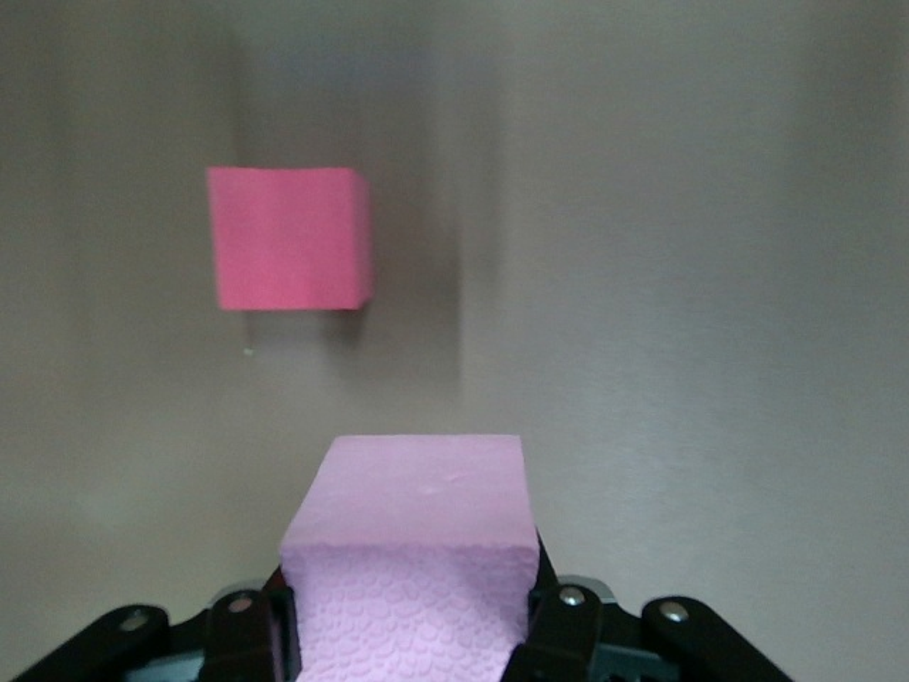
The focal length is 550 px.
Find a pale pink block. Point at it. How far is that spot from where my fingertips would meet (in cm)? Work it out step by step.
Where the fingertips would meet: at (421, 543), depth ≈ 16.4 cm
Pale pink block: at (412, 550), depth ≈ 11.6 cm
Ahead = object depth - fingertip depth = 11.6 - 16.4 = -4.8 cm
Right of the fingertips ≈ 0.1 cm
Down from the fingertips ≈ -1.6 cm
Distance = √(ahead² + right² + down²) = √((-4.8)² + 0.1² + (-1.6)²) = 5.1 cm
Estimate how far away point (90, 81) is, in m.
0.288
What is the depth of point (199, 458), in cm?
32.0
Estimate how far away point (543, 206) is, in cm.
27.5
